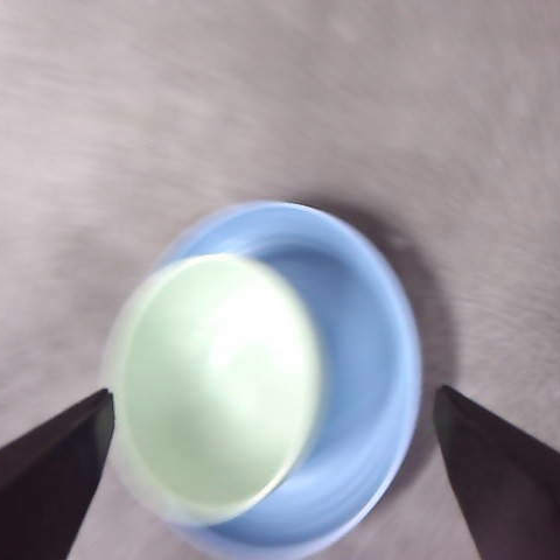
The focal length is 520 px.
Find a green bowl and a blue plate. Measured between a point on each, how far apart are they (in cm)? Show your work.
Green bowl: at (211, 366), depth ≈ 32.8 cm
Blue plate: at (351, 292), depth ≈ 28.3 cm
Gap in the image plane ≈ 9.4 cm
Depth gap = 32.8 - 28.3 = 4.5 cm
Distance = √(gap in the image plane² + depth gap²) = √(9.4² + 4.5²) = 10.4 cm
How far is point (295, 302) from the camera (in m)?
0.251
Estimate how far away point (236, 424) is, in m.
0.313
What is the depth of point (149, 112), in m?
0.431
